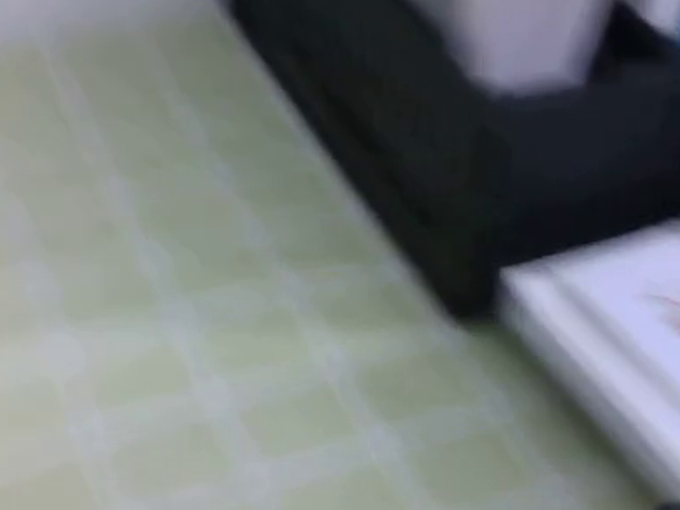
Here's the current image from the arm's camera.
> Which is farther out, the point at (272, 163) or the point at (542, 423)?
The point at (272, 163).
> So how far away from us is the point at (255, 302) in this picture (inches)?
18.0 inches.
> Along the optical axis, what's the offset from the point at (649, 163) to the point at (121, 204) (inches)?
3.7 inches.
